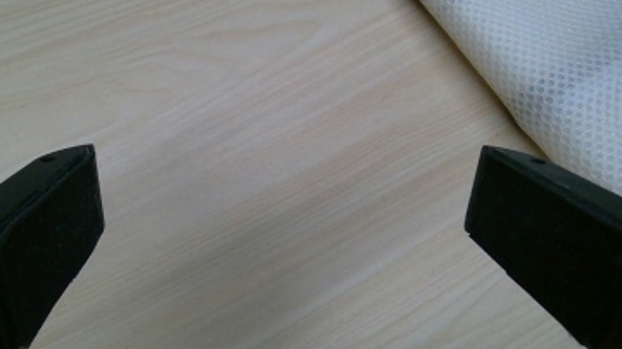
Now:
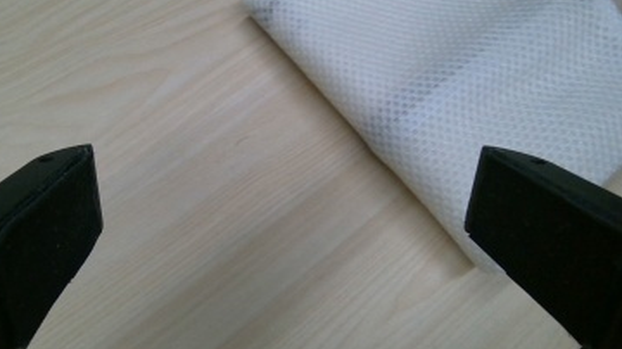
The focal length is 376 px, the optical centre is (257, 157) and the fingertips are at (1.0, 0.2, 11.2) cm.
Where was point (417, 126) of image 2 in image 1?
[572, 107]
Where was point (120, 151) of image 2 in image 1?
[270, 91]
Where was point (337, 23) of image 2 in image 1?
out of view
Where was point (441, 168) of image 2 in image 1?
[594, 151]
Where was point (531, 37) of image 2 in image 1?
out of view
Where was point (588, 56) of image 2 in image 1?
out of view
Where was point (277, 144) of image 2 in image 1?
[422, 105]
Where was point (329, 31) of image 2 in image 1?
[489, 1]
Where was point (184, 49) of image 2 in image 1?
[336, 4]
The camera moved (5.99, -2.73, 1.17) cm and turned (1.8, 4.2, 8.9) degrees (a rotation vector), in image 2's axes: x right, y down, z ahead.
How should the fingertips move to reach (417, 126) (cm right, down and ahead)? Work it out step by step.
Same point in image 1: (572, 107)
Lens distortion: small
Without the rotation = (572, 107) rotated by (-1.8, -4.2, -8.9) degrees = (517, 78)
Disparity in x = 517 - 417 = 100 px
Pixels from centre = 517 - 257 = 260 px
Depth = (focal length * move right - pixels from centre * move ahead) / disparity = (376 * 5.99 - 260 * 1.17) / 100 = (2252.24 - 304.2) / 100 = 1948.04 / 100 = 19.5 cm
Right of the camera = (x - centre x) * depth / focal length = (417 - 257) * 19.5 / 376 = 8.3 cm
Down from the camera = (y - centre y) * depth / focal length = (126 - 157) * 19.5 / 376 = -1.6 cm
Offset = (right, down, depth) - fingertips = (8.3, -1.6, 19.5) - (1.0, 0.2, 11.2) = (7.3, -1.8, 8.3) cm
If I closed now, would that point be between the fingertips? no
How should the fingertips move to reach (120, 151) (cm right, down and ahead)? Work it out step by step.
Same point in image 1: (270, 91)
Lens distortion: small
Without the rotation = (270, 91) rotated by (-1.8, -4.2, -8.9) degrees = (233, 104)
Disparity in x = 233 - 120 = 113 px
Pixels from centre = 233 - 257 = -24 px
Depth = (focal length * move right - pixels from centre * move ahead) / disparity = (376 * 5.99 - (-24) * 1.17) / 113 = (2252.24 - (-28.08)) / 113 = 2280.32 / 113 = 20.2 cm
Right of the camera = (x - centre x) * depth / focal length = (120 - 257) * 20.2 / 376 = -7.4 cm
Down from the camera = (y - centre y) * depth / focal length = (151 - 157) * 20.2 / 376 = -0.3 cm
Offset = (right, down, depth) - fingertips = (-7.4, -0.3, 20.2) - (1.0, 0.2, 11.2) = (-8.4, -0.5, 9.0) cm
If I closed now, would that point be between the fingertips? no
